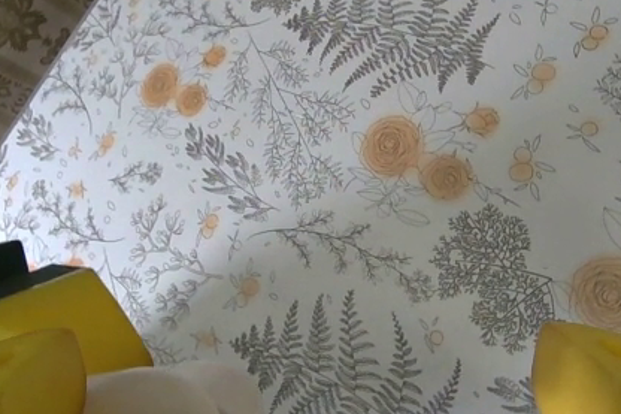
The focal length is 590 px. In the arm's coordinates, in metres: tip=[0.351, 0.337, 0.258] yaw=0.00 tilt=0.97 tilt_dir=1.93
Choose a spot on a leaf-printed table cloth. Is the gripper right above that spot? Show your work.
Leaf-printed table cloth: at (372, 129)
Spot straight below the gripper: (531, 387)
Error right in the picture: about -0.071 m
Error up in the picture: about 0.157 m
Picture right, in the arm's axes = (cos(yaw), sin(yaw)) = (cos(0.00), sin(0.00)) = (1.000, 0.000)
Picture up, in the arm's axes = (-sin(yaw), cos(yaw)) = (0.000, 1.000)
Move = error right * picture right + error up * picture up = -0.071 * (1.000, 0.000) + 0.157 * (0.000, 1.000) = (-0.071, 0.157) m
Goal = tip + move = (0.351, 0.337) + (-0.071, 0.157) = (0.280, 0.494) m
Length of the move = sqrt((-0.071)^2 + 0.157^2) = 0.172 m
Lined up (within 0.02 m)? 0.172 >= 0.02, so no
